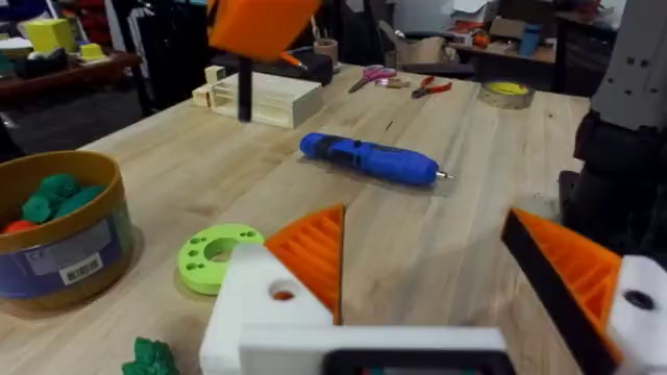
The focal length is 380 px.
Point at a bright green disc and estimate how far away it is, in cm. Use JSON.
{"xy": [217, 258], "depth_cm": 39.8}
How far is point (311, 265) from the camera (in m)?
0.155
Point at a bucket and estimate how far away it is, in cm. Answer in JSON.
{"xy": [57, 240], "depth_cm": 30.2}
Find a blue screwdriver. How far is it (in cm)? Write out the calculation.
Position in the image: (371, 161)
Edges: (299, 145), (450, 176)
Apparent size = sqrt((450 - 299)**2 + (176 - 145)**2) = 154 px
Physical size ~ 22.5 cm
Depth = focal length * physical size / apparent size = 380 * 22.5 / 154 = 55.5 cm
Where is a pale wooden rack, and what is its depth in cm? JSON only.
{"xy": [261, 96], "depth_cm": 69.6}
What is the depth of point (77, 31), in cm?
149.6
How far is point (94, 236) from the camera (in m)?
0.327
